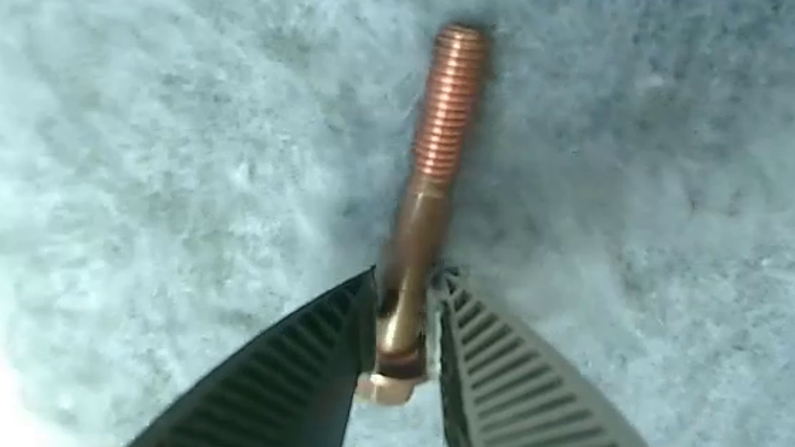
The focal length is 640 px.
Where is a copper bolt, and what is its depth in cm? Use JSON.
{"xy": [463, 47], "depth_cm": 10.9}
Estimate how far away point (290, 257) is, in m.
0.129
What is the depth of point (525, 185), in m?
0.128
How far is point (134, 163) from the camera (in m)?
0.116
